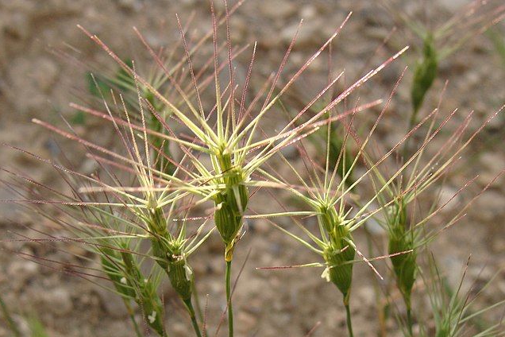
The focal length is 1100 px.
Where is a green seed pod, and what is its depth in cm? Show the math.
Position in the image: (402, 249)
Opposite edges: (397, 201), (408, 301)
Size in the image = sqrt((408 - 397)^2 + (301 - 201)^2) = 101 px
Physical size: about 2.0 cm
Depth = focal length * physical size / size in the image = 1100 * 2.0 / 101 = 21.8 cm
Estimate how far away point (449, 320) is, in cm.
22.2
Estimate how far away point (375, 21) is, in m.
0.389
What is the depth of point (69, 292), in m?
0.305
